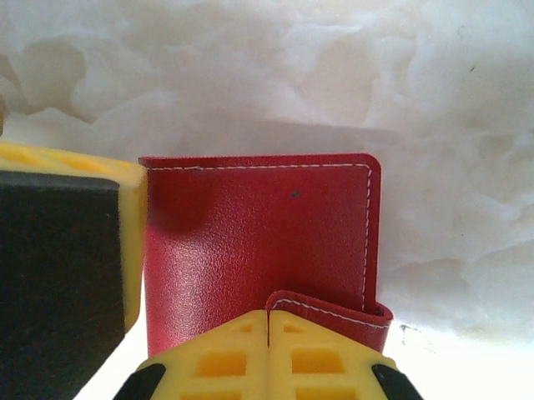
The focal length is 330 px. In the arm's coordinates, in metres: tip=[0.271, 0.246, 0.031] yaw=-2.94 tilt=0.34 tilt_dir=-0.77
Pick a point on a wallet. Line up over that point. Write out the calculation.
Wallet: at (249, 241)
Spot straight below the gripper: (281, 292)
Offset right in the image ≈ -0.006 m
Offset up in the image ≈ 0.025 m
Image right, in the arm's axes = (cos(yaw), sin(yaw)) = (cos(-2.94), sin(-2.94)) = (-0.980, -0.200)
Image up, in the arm's axes = (-sin(yaw), cos(yaw)) = (0.200, -0.980)
Move = offset right * image right + offset up * image up = -0.006 * (-0.980, -0.200) + 0.025 * (0.200, -0.980) = (0.011, -0.023) m
Target = tip + move = (0.271, 0.246) + (0.011, -0.023) = (0.282, 0.223) m
Distance to move = sqrt(0.011^2 + (-0.023)^2) = 0.025 m
Lined up to begin with (within 0.02 m)? 0.025 >= 0.02, so no
